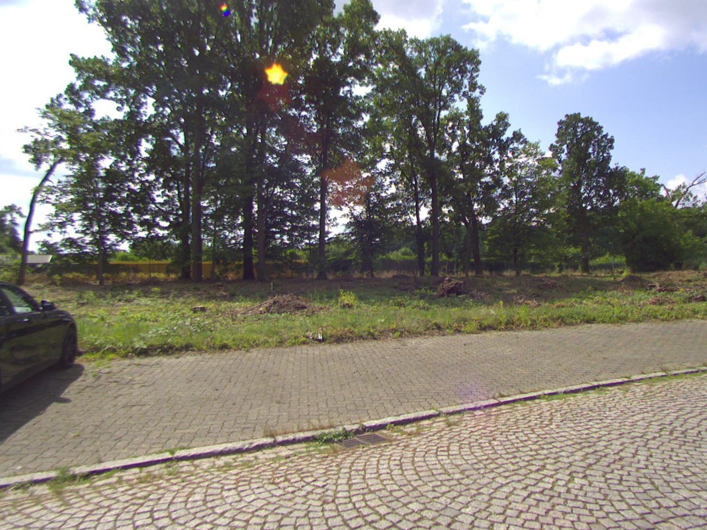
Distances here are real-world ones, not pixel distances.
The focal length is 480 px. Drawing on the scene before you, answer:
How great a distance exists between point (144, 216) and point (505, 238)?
121ft

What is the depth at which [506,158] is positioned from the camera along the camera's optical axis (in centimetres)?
5327

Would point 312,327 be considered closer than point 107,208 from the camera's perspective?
Yes

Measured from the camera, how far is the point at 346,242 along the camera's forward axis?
4514cm

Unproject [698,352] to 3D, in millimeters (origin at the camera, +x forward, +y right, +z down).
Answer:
(8594, 6336, 1550)

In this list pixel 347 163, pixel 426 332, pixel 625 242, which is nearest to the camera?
pixel 426 332

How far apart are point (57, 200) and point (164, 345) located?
30.3 m

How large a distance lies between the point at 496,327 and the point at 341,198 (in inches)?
1249

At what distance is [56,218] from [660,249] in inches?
2647

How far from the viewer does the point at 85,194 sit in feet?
115

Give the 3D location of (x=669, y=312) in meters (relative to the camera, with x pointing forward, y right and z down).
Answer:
(13.60, 9.17, 1.32)

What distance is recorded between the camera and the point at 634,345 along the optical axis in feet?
30.4

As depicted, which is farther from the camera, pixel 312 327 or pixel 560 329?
pixel 560 329

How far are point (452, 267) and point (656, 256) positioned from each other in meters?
27.1

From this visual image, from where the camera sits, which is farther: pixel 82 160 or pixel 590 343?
pixel 82 160

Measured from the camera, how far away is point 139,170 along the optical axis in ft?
152

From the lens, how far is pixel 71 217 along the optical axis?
3781 cm

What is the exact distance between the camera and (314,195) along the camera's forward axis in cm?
4383

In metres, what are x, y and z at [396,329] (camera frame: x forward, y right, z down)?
(11.01, 0.98, 1.41)

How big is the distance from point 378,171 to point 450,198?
1282 cm

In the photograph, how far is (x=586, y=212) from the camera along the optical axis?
63.8m

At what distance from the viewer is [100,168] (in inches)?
1443

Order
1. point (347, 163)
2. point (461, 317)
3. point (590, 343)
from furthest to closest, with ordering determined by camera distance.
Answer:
point (347, 163)
point (461, 317)
point (590, 343)
